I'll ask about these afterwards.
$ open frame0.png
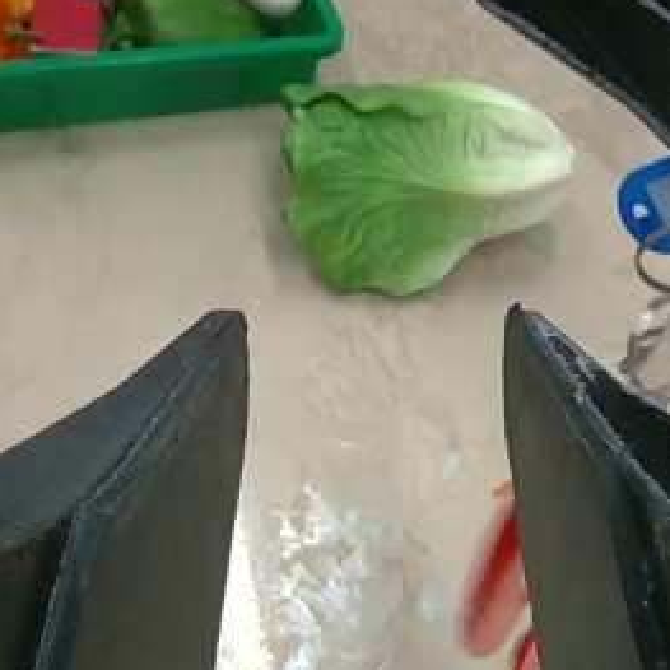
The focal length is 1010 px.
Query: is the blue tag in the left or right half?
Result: Right.
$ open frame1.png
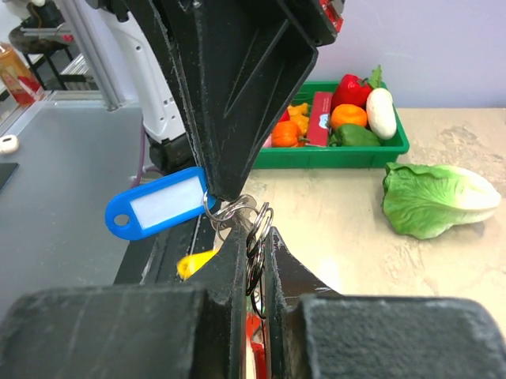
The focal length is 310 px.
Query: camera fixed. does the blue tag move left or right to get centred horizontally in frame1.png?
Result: Right.
